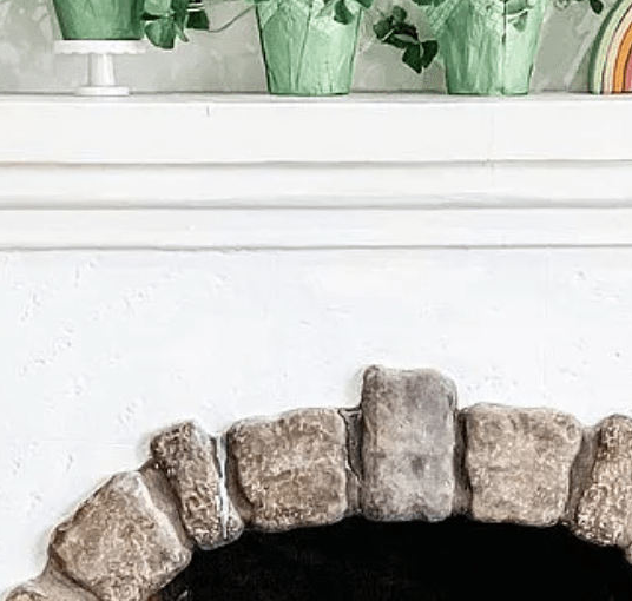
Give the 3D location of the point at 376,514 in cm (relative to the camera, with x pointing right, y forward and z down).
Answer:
(7, 238, 26)

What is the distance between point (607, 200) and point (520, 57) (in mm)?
236

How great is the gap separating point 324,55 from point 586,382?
0.51 m

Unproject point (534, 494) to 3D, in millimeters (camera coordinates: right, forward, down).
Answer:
(267, 2360, 237)

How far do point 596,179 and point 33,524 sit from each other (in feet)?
2.66

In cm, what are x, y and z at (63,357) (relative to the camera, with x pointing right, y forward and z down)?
(-31, 239, 7)

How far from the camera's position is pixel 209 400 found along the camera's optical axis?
239 cm

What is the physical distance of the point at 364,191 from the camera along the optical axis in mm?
2310

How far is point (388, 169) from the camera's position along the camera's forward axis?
7.57 ft

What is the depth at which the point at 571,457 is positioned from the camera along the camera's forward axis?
2.36m

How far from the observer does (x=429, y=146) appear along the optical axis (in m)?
2.28

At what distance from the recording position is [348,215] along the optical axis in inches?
92.1

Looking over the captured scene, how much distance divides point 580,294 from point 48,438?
2.22 ft

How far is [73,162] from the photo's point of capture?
7.53 ft

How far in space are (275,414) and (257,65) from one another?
1.73 feet

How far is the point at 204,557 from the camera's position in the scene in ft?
9.59

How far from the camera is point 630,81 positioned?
2.58 meters

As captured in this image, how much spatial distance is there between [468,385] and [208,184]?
0.40 meters
